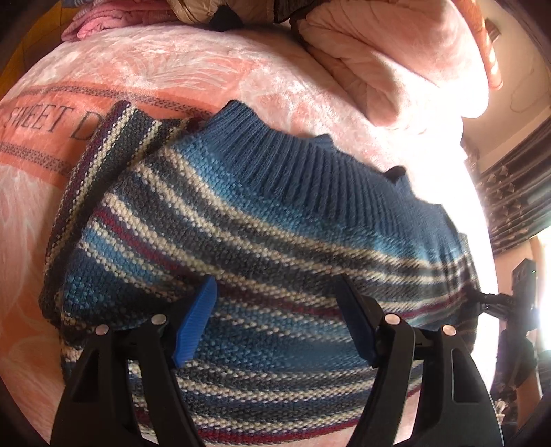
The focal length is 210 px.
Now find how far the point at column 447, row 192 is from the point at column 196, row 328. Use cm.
58.7 centimetres

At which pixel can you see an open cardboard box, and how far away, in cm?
Not visible

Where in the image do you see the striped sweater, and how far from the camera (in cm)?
column 262, row 248, 14.0 centimetres

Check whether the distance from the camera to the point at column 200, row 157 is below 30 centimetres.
Yes

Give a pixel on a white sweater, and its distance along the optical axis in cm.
White sweater not found

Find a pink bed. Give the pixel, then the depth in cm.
column 179, row 72, 20.1 centimetres

